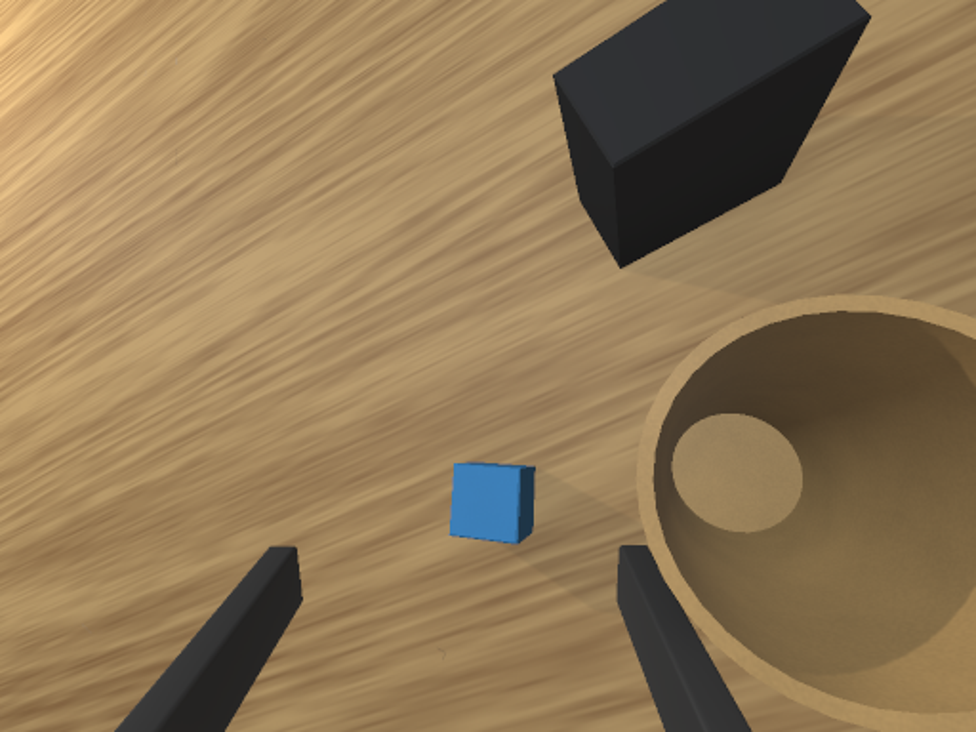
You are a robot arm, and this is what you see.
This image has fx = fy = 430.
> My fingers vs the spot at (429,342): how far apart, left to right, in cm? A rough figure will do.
I'd say 2 cm to the left.
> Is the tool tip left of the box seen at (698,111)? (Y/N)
Y.
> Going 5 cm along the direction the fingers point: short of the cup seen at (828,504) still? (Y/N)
N.
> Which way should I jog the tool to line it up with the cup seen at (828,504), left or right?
From what I can see, right.
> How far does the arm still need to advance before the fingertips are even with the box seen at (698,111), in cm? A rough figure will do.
Around 3 cm to go.
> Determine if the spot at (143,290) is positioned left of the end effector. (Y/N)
Y.
